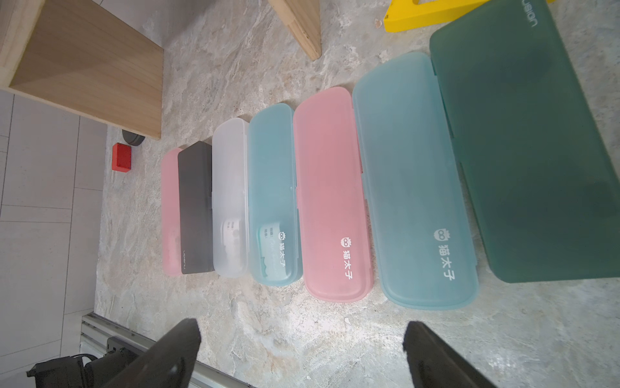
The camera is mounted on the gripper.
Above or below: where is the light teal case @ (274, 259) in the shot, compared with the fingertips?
In the shot, the light teal case @ (274, 259) is above the fingertips.

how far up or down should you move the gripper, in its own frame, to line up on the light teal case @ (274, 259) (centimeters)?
Shift 9.2 centimetres down.

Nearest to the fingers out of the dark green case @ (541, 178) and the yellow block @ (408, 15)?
The dark green case is nearest.

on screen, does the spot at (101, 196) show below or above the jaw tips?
In the photo, the spot at (101, 196) is above the jaw tips.

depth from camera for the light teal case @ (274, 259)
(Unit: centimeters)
Roughly 27.3 centimetres.

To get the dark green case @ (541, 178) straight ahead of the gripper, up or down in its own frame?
Shift up.

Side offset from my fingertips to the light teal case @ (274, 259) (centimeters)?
Best guess: 3.5 centimetres to the left.

